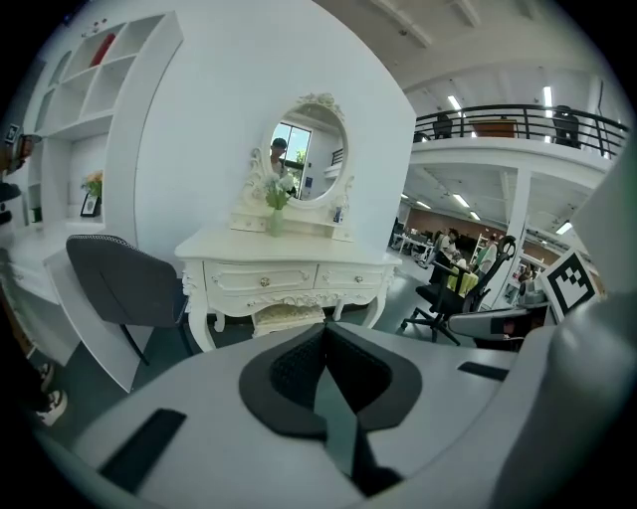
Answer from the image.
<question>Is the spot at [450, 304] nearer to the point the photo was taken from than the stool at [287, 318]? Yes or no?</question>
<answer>no</answer>
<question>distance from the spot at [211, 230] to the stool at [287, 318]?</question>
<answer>21.2 inches</answer>
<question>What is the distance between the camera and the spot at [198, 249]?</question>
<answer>15.5 inches</answer>
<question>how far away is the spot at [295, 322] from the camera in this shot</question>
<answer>27.4 inches</answer>
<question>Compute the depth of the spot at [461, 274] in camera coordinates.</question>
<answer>47.2 inches</answer>
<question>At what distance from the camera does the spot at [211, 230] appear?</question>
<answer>22.9 inches</answer>
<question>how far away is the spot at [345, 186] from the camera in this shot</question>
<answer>35.7 inches</answer>
